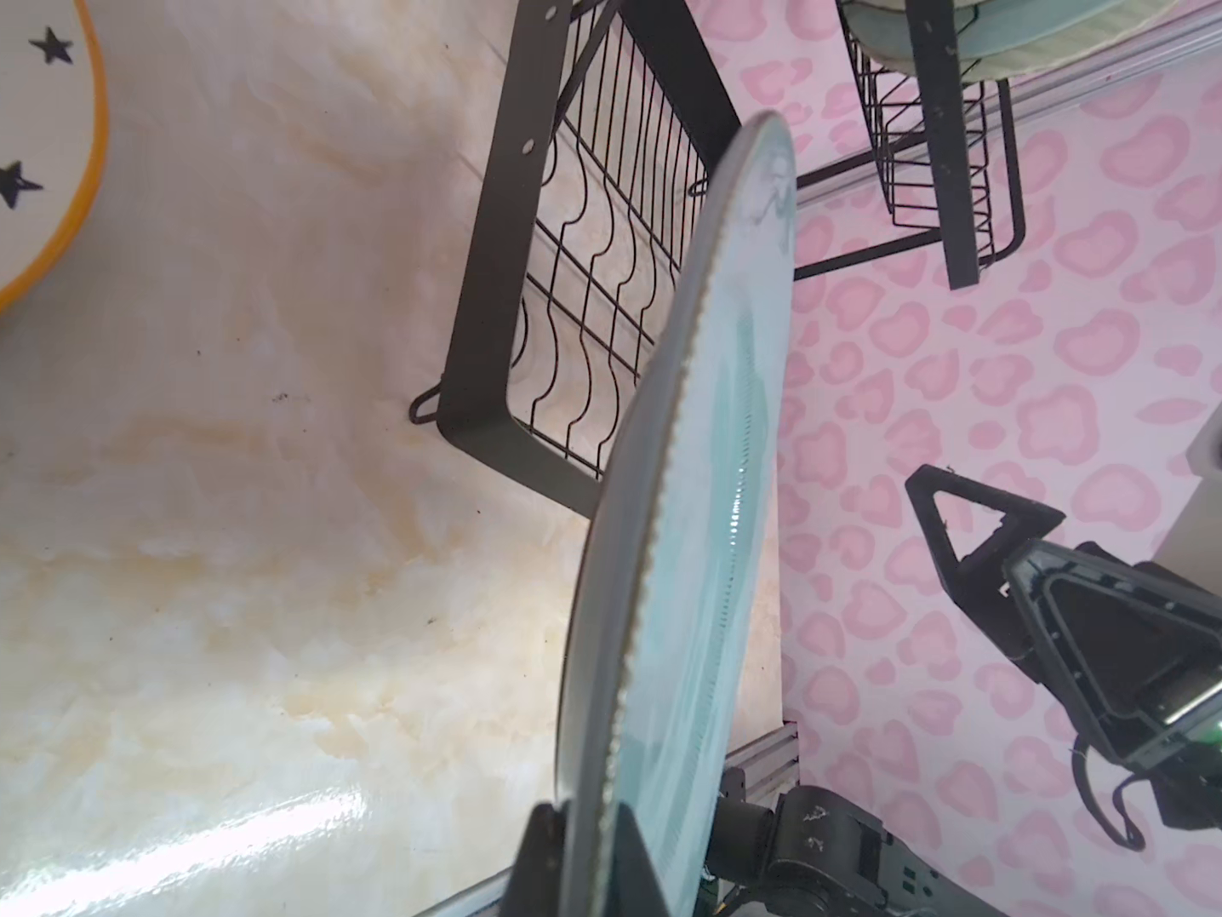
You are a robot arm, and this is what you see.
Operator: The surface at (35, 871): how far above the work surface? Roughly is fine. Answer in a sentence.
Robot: It's 0 cm up.
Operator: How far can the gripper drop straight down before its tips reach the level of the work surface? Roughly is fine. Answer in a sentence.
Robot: The tips are 20 cm up.
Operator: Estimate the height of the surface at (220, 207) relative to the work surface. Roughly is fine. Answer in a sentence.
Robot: It's 0 cm up.
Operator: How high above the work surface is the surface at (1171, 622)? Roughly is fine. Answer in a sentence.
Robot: Its height is 30 cm.
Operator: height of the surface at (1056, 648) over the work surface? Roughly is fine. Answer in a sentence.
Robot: It's 27 cm up.
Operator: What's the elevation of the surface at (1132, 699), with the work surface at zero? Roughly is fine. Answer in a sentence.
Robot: It's 29 cm up.
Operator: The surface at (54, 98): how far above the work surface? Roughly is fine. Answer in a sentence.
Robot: It's 2 cm up.
